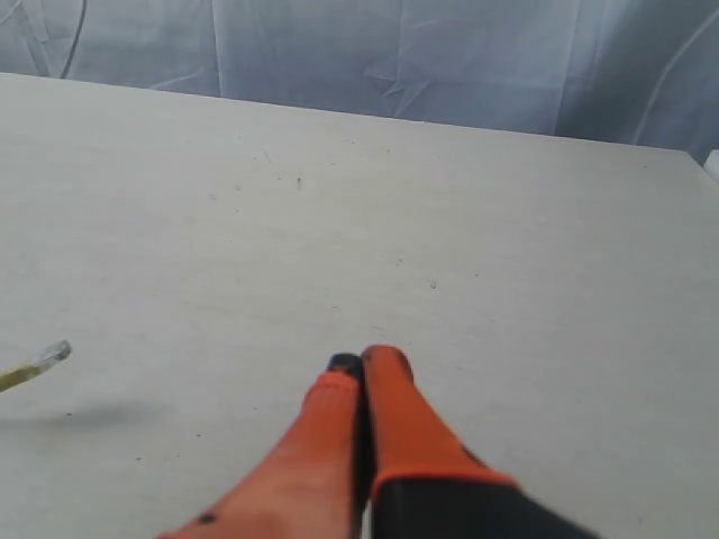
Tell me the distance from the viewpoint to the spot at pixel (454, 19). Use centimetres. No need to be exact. It's roughly 71 centimetres from the lens.
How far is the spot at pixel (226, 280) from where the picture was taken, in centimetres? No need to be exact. Roughly 40 centimetres from the viewpoint.
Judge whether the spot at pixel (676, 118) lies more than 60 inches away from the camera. No.
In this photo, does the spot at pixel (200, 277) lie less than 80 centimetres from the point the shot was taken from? Yes.
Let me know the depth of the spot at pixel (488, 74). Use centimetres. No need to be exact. Roughly 74 centimetres from the viewpoint.
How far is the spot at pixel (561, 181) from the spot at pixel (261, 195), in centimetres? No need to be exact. Looks like 31 centimetres.
